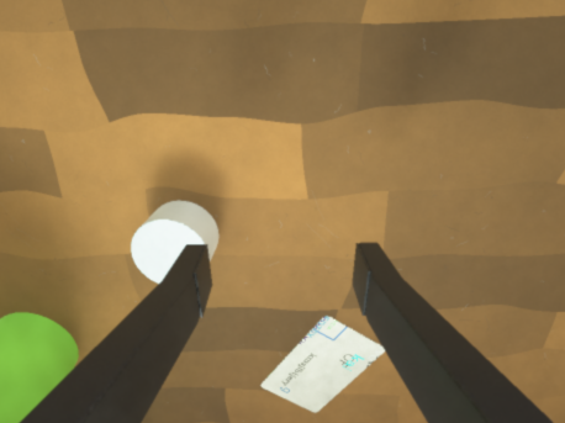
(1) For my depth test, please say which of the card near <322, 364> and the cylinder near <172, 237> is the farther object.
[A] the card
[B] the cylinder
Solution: A
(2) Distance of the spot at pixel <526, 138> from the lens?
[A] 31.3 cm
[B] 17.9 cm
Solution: B
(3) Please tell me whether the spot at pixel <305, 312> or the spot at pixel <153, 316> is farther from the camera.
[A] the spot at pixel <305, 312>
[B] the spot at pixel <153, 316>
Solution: A
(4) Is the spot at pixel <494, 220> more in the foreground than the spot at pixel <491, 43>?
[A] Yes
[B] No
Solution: B
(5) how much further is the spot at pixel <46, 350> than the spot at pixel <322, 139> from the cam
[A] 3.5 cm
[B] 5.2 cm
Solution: A
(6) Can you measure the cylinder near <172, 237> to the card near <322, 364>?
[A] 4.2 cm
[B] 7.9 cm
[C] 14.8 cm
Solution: C
